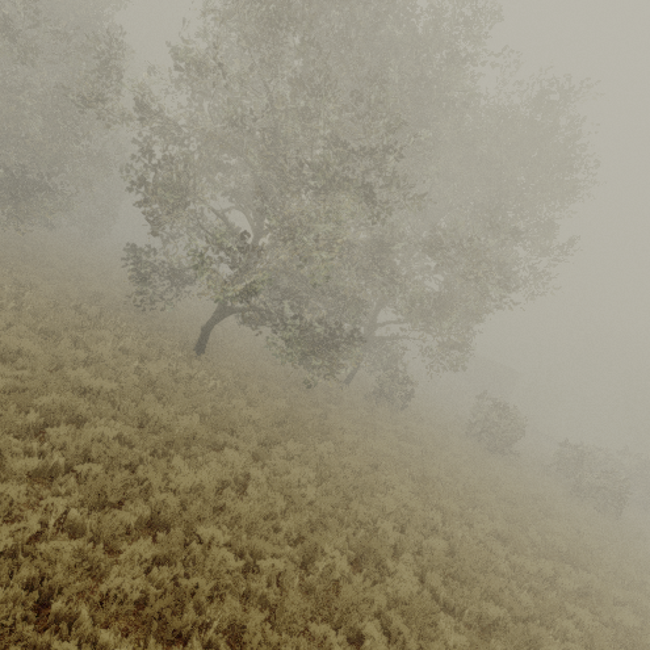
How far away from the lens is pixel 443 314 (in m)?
19.7

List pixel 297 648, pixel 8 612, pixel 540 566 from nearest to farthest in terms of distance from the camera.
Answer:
pixel 8 612 → pixel 297 648 → pixel 540 566

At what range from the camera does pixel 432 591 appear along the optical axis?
840cm

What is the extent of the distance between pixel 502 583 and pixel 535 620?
0.98m

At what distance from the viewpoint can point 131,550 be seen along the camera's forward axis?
245 inches

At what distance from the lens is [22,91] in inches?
716

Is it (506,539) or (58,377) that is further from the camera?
(506,539)

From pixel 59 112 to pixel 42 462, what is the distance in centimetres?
1849

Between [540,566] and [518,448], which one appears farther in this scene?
[518,448]

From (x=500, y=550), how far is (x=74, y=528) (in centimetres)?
1018

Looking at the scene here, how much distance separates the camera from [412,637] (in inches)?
247

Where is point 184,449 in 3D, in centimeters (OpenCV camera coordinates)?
(-325, 287, 950)

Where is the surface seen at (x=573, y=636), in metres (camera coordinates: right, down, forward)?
(5.00, 6.31, 8.80)

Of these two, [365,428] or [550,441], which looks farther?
[550,441]

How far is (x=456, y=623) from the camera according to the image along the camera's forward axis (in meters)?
7.80

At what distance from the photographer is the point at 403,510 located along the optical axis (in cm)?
1114

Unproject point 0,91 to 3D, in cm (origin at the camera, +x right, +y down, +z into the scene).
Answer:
(-1448, -1041, 1798)

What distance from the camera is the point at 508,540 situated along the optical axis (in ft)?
40.8

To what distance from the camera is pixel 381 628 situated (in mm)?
6769

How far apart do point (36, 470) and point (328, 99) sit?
1121cm

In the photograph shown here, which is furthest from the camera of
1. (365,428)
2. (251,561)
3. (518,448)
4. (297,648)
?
(518,448)

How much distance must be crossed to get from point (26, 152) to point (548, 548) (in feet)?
89.9
